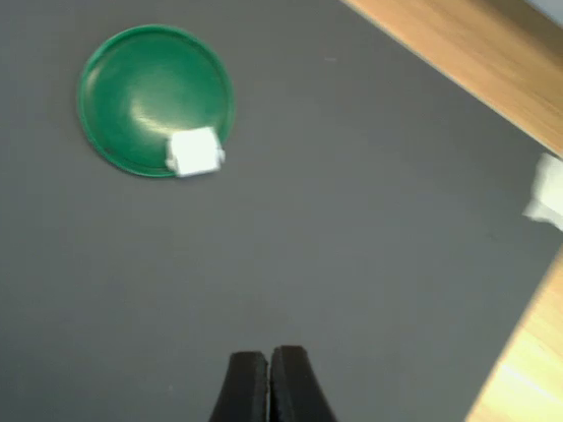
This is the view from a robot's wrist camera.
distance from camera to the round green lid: 34.7 cm.
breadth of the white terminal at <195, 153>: 3.1 cm.
